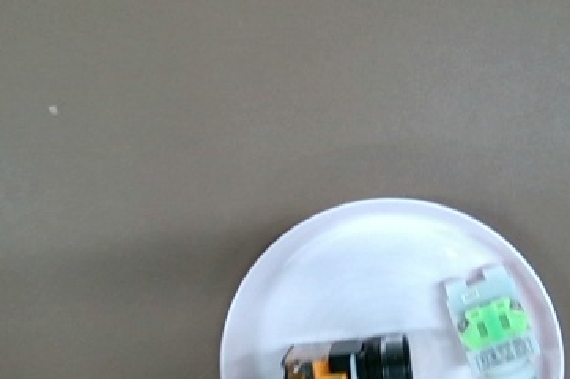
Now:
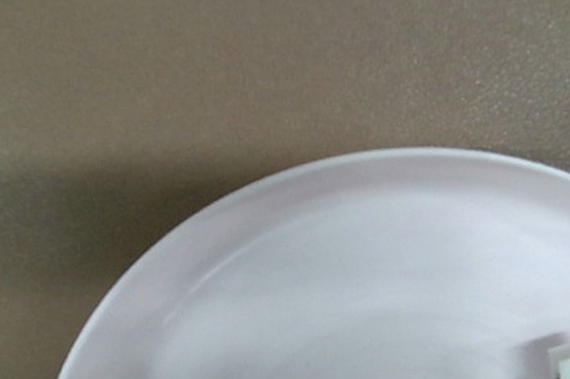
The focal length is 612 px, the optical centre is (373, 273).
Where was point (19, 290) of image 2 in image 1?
[205, 270]
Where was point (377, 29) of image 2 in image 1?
[361, 147]
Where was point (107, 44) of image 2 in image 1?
[245, 159]
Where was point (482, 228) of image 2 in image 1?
[412, 231]
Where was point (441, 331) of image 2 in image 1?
[397, 278]
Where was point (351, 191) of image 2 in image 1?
[353, 217]
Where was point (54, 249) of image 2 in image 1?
[221, 250]
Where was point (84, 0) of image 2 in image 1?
[234, 141]
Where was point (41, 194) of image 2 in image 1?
[216, 226]
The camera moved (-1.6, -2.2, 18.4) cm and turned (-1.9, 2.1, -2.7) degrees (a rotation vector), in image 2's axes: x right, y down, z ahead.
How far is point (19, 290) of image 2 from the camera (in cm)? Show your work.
Same point in image 1: (205, 270)
Lens distortion: small
With the camera's turn undone = (205, 270) rotated by (1.9, -2.1, 2.7) degrees = (181, 241)
Parallax in x = 181 − 19 = 162 px
Pixels from centre = 181 − 373 = -192 px
Depth = (focal length × move right − pixels from centre × move ahead) / parallax = (612 × (-1.6) − (-192) × 18.4) / 162 = (-979.2 − (-3532.8)) / 162 = 2553.6 / 162 = 15.8 cm
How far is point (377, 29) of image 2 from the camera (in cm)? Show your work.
Same point in image 1: (361, 147)
Lens distortion: small
With the camera's turn undone = (361, 147) rotated by (1.9, -2.1, 2.7) degrees = (345, 125)
Parallax in y = 125 − 29 = 96 px
Pixels from centre = 125 − 273 = -148 px
Depth = (focal length × move down − pixels from centre × move ahead) / parallax = (612 × (-2.2) − (-148) × 18.4) / 96 = (-1346.4 − (-2723.2)) / 96 = 1376.8 / 96 = 14.3 cm
